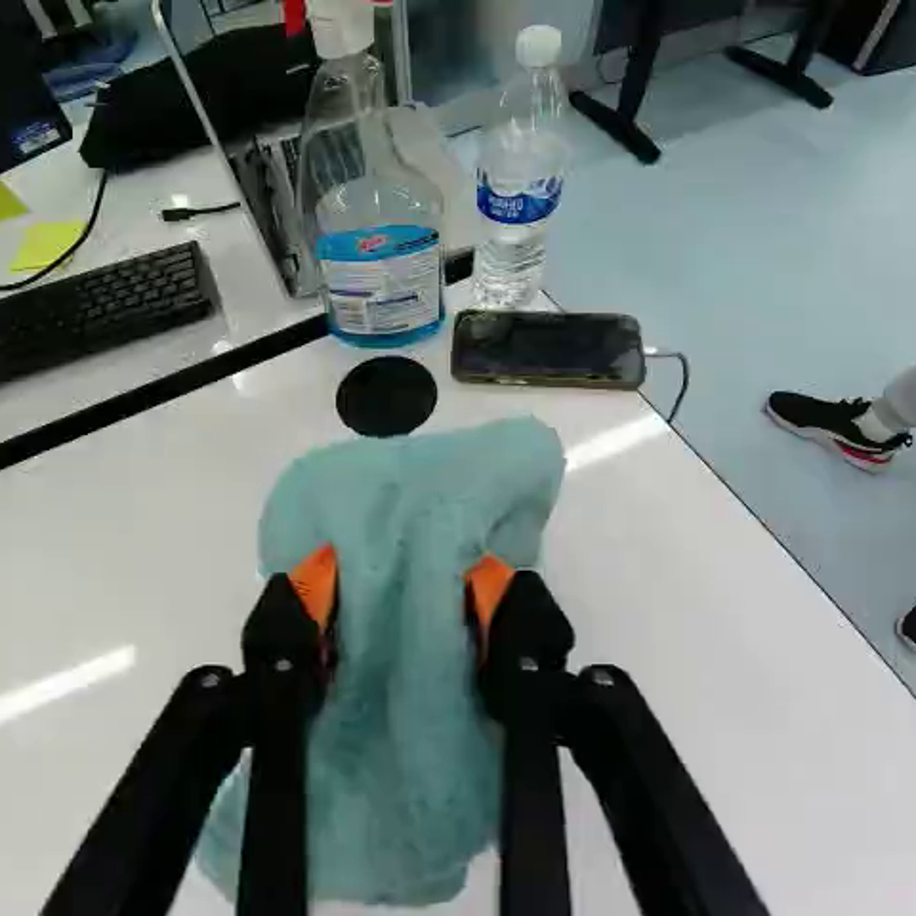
Operator: Is the phone down or up from the towel at (485,504), going by the image?
Robot: Up
Operator: Given the location of the round black disc at (388,395), what camera-frame translation (left/right, up/down, forward/back) would bring the towel at (485,504) to it?
Robot: Left by 3.5 centimetres, then up by 8.0 centimetres, then forward by 26.3 centimetres
Operator: Tell me: is the towel at (485,504) closer to or farther from the camera than the phone?
Robot: Closer
